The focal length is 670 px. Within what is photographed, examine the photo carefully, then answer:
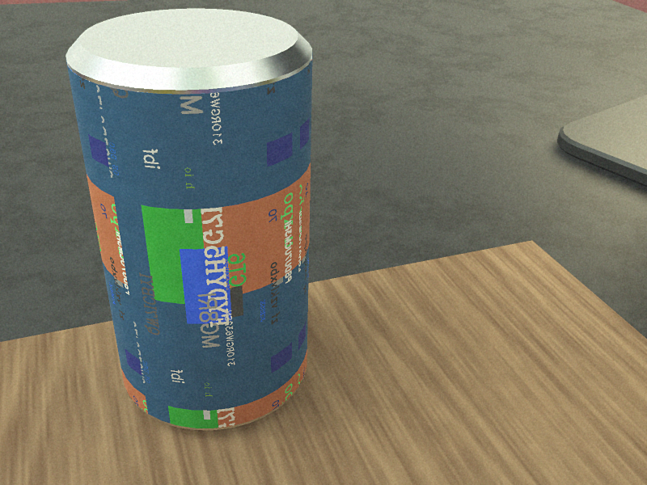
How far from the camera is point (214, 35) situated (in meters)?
0.183

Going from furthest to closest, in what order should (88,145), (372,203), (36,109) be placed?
(36,109) → (372,203) → (88,145)

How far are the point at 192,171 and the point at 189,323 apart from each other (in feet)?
0.160

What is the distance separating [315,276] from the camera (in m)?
0.303

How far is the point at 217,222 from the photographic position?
17.8 cm

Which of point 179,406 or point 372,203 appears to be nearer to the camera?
point 179,406

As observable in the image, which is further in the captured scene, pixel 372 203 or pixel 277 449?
pixel 372 203

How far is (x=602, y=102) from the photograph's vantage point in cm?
50.3

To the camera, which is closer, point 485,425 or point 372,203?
point 485,425

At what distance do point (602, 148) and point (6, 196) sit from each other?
1.117 feet

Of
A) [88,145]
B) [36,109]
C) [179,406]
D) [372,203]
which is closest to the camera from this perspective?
[88,145]

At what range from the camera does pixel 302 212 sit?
199 mm

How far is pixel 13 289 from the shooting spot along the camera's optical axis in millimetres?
288

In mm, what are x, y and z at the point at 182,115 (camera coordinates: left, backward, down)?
(34, -161, -30)

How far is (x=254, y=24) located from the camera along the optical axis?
19.3 cm

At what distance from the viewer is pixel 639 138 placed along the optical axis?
16.55 inches

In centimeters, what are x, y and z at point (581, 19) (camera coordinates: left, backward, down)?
(-27.3, -71.5, -23.6)

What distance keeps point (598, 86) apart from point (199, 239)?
0.450m

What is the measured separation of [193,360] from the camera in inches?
7.96

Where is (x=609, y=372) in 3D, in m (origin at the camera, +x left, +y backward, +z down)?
(-0.107, -0.252, 0.049)

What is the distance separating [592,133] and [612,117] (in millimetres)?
37

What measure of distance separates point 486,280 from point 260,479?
0.142 m
